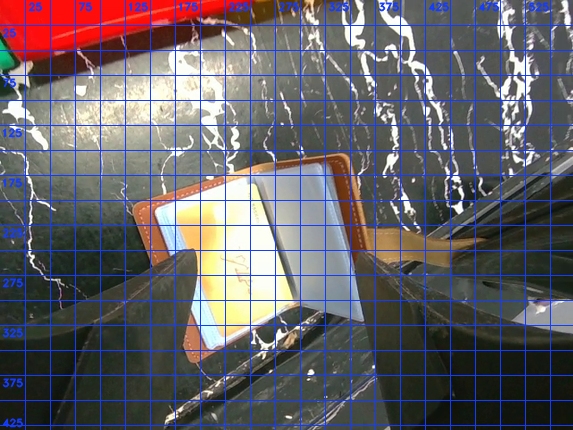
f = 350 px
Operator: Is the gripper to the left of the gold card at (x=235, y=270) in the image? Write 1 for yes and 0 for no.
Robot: 0
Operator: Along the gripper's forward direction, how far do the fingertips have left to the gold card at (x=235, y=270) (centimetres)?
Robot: 3.5
